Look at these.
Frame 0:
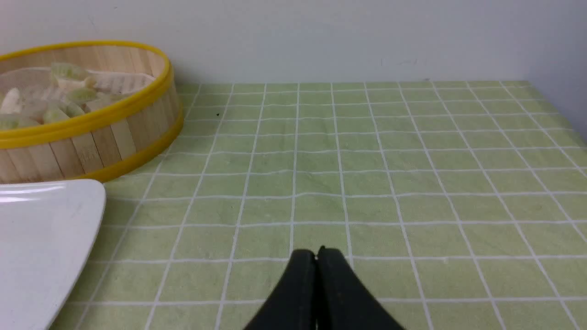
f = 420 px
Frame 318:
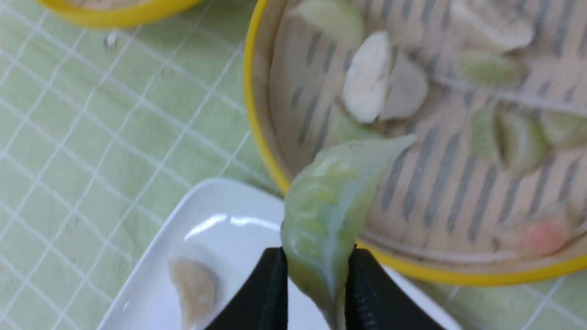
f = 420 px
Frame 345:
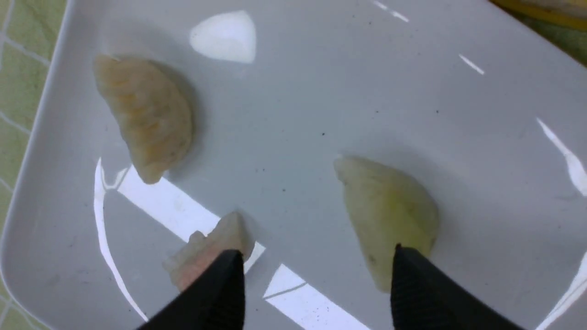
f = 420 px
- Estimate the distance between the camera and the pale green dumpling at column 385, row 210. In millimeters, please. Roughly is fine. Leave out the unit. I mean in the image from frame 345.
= 160
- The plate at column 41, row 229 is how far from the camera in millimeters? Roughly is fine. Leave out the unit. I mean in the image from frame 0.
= 354
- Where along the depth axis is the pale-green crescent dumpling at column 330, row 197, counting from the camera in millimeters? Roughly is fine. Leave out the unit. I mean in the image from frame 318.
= 105
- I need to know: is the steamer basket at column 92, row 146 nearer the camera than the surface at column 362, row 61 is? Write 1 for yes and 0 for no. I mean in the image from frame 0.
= 1
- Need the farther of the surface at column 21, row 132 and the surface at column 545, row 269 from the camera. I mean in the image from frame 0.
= surface at column 21, row 132
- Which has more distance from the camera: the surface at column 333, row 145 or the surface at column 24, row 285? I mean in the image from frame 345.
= surface at column 24, row 285
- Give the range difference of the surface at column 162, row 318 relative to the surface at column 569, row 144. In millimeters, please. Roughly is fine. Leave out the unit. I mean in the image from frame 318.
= 77
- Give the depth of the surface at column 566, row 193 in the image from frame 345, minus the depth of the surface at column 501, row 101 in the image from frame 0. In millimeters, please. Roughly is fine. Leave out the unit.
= -390
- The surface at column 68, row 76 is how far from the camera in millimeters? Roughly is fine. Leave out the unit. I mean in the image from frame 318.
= 372
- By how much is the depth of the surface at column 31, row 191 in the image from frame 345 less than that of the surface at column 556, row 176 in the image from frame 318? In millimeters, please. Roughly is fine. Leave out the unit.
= 49
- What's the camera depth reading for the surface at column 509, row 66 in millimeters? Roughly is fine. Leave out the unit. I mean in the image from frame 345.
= 136
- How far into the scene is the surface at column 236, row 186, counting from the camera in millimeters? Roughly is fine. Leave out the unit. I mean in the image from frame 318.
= 300
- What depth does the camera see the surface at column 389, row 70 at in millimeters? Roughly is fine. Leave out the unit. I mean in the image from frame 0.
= 589
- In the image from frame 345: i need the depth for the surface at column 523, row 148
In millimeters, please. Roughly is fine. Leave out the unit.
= 147
